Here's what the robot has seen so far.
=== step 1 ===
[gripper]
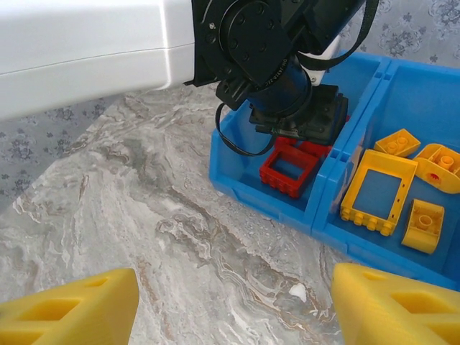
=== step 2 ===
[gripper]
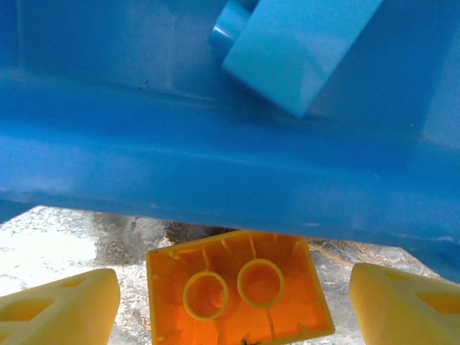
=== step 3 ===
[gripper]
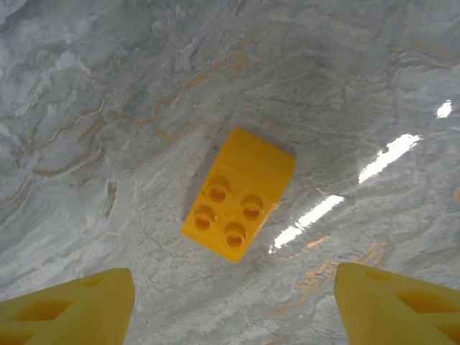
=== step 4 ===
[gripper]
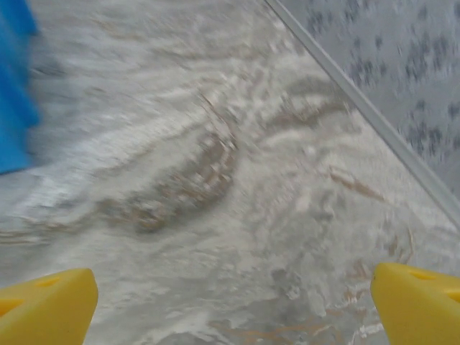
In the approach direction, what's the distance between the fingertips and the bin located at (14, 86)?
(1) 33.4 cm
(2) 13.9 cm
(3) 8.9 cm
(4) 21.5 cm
2
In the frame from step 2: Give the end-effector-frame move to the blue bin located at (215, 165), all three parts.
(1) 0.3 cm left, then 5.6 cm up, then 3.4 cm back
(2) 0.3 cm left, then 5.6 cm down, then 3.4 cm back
1
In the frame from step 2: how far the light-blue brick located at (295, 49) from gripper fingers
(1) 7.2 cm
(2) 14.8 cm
1
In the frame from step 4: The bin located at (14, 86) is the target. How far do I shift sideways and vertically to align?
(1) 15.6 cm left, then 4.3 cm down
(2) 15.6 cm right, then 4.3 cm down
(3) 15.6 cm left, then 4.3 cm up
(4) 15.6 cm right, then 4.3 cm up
3
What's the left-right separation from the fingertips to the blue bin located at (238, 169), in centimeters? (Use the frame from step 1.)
1.1 cm right.
